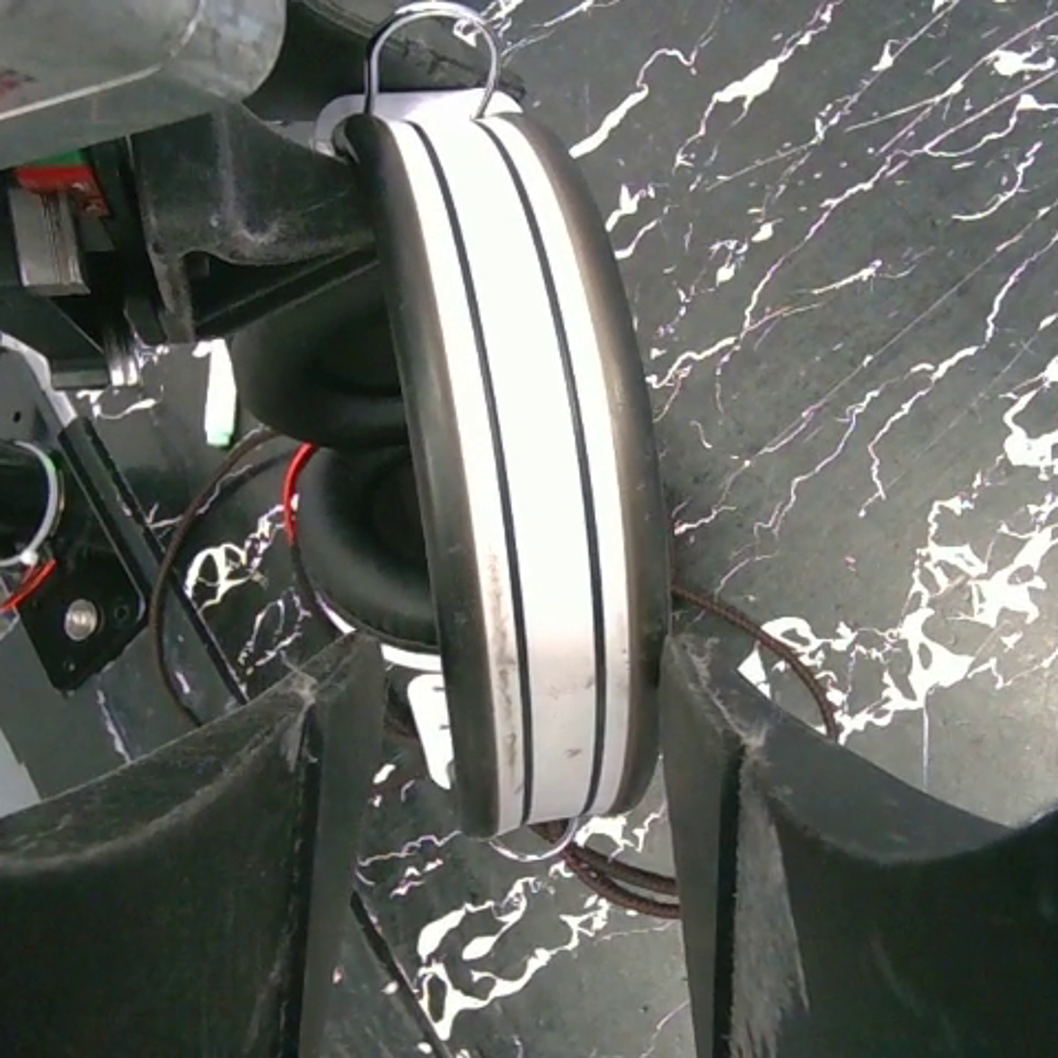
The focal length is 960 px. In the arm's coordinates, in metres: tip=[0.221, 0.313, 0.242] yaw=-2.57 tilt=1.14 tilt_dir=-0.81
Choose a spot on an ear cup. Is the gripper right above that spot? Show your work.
Ear cup: pixel (360, 512)
Where the gripper would land: (515, 651)
Offset right in the picture ≈ -0.093 m
Offset up in the picture ≈ 0.055 m
Picture right, in the arm's axes = (cos(yaw), sin(yaw)) = (cos(-2.57), sin(-2.57)) = (-0.841, -0.541)
Picture up, in the arm's axes = (-sin(yaw), cos(yaw)) = (0.541, -0.841)
Move = offset right × picture right + offset up × picture up = -0.093 × (-0.841, -0.541) + 0.055 × (0.541, -0.841) = (0.108, 0.004) m
New position = tip + move = (0.221, 0.313) + (0.108, 0.004) = (0.329, 0.317) m
Distance to move = √(0.108² + 0.004²) = 0.108 m
Lined up (within 0.02 m)? 0.108 ≥ 0.02, so no
